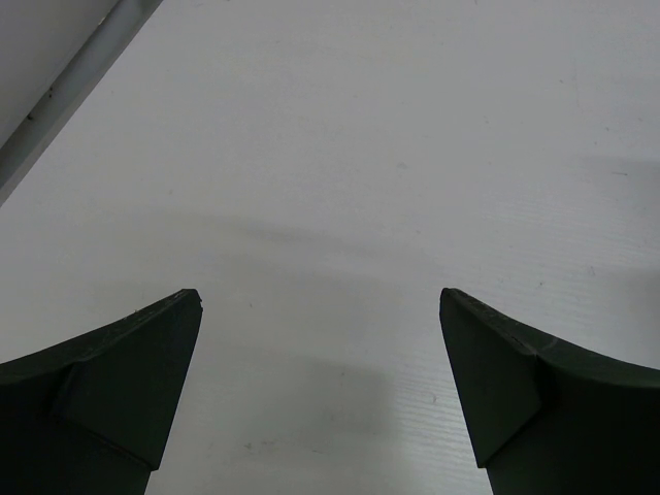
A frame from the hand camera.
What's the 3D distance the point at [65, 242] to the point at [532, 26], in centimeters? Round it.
Close to 42 centimeters.

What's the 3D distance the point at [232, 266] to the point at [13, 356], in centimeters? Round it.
Close to 12 centimeters.

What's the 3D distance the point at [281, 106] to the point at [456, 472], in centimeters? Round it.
Close to 26 centimeters.

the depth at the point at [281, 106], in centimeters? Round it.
Looks like 31 centimeters.

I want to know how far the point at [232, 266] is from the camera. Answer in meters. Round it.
Around 0.23 meters.

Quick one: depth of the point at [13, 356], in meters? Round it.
Around 0.21 meters.

